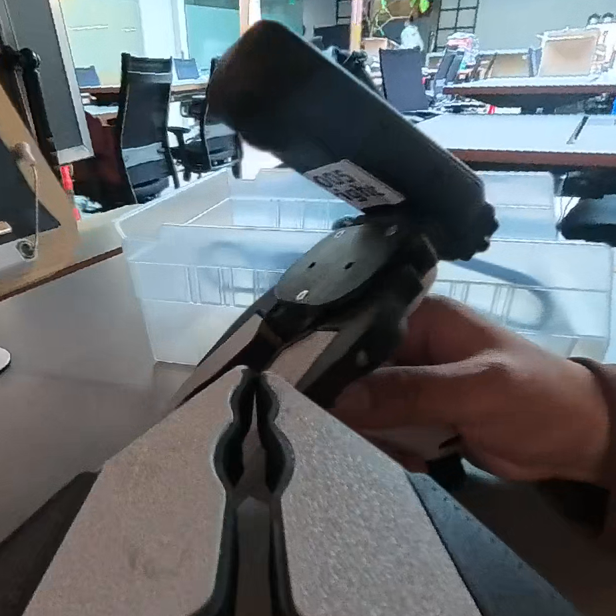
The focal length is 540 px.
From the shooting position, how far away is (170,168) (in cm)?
315.8

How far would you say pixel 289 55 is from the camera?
7.51 inches

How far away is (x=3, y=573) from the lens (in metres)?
0.066

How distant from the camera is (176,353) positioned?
38.1 cm

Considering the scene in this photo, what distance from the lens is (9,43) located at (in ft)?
2.821

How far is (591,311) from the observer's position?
298 mm

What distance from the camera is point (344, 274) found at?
0.217 meters

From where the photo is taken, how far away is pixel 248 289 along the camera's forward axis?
13.50 inches

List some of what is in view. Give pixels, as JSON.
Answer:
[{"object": "clear frosted plastic bin", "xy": [206, 289]}]
